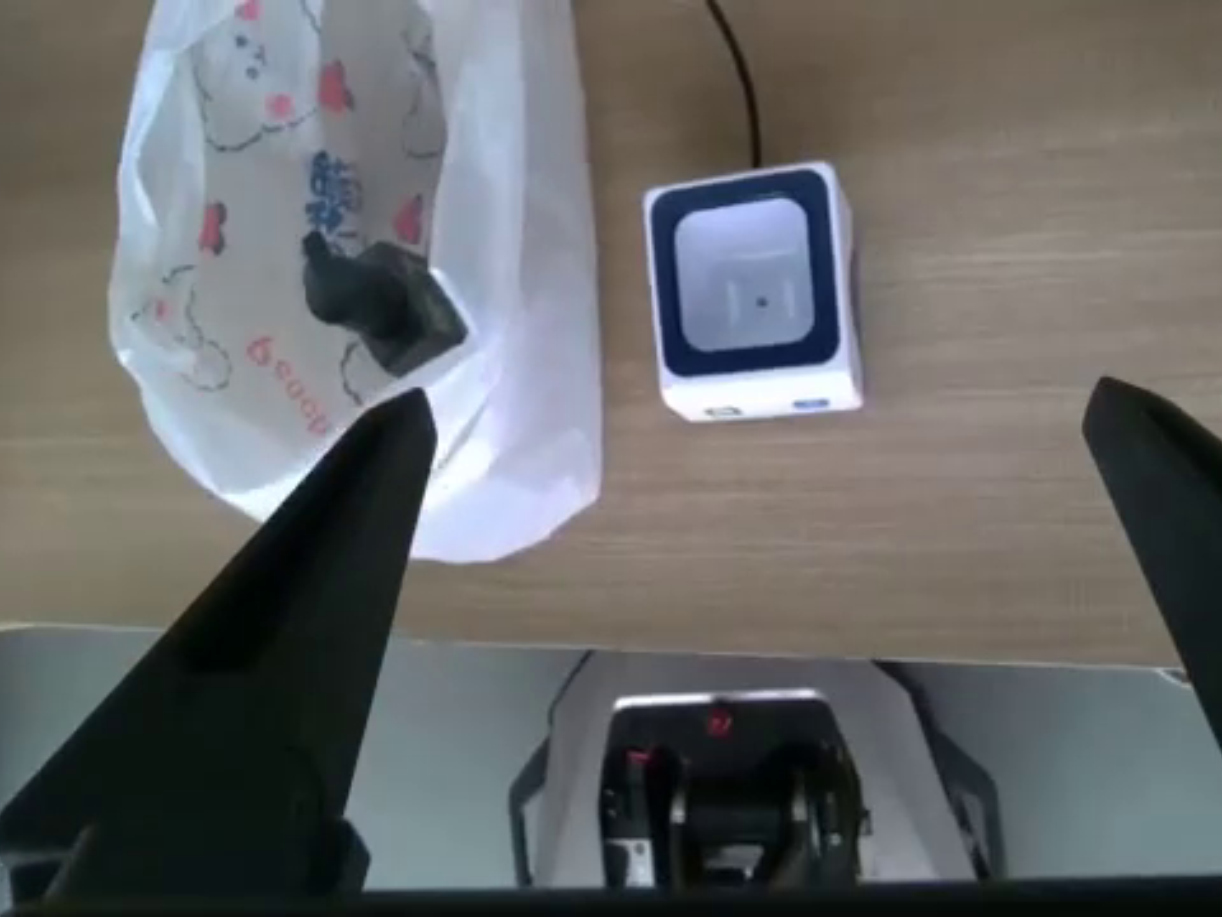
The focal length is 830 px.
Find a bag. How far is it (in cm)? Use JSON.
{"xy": [367, 123], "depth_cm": 49.4}
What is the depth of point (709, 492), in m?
0.434
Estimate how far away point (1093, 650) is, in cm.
37.9
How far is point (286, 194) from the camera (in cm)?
47.6
